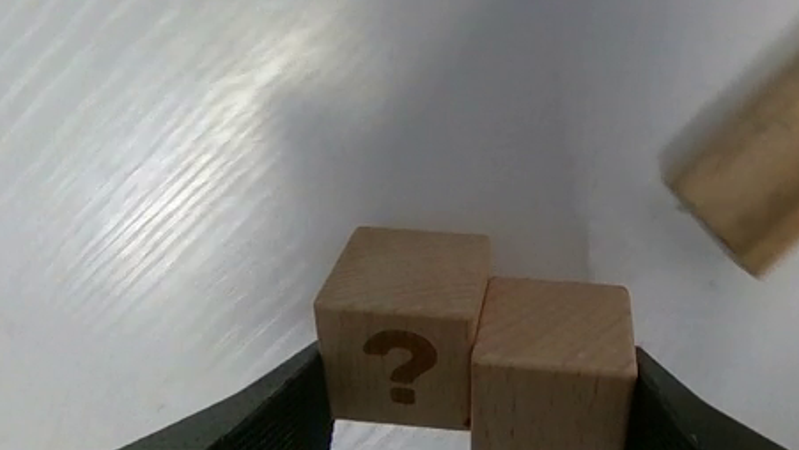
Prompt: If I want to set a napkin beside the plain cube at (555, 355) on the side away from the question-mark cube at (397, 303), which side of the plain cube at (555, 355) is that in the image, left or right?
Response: Right.

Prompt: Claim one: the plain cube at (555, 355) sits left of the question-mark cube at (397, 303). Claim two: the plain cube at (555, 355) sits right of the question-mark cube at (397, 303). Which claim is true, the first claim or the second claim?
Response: The second claim.

